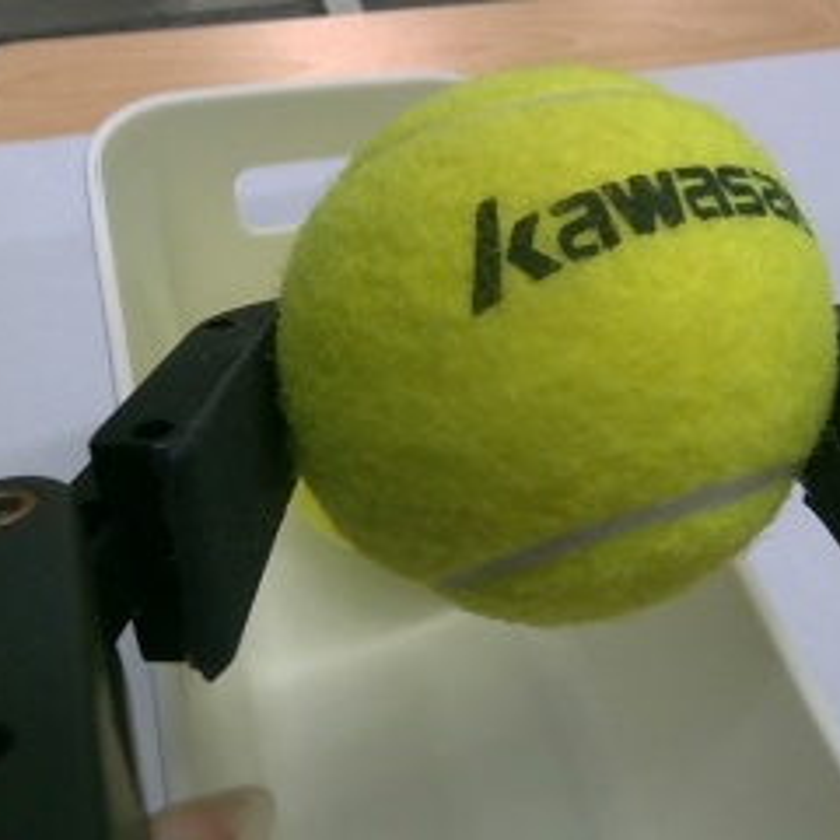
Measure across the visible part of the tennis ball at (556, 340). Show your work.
Actual size ≈ 6.3 cm
Opposite edges: (428, 585), (683, 98)
Apparent size = √((683 − 428)² + (585 − 98)²) = 550 px
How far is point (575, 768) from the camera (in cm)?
19.5
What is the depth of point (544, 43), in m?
0.408
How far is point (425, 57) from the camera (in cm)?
38.7
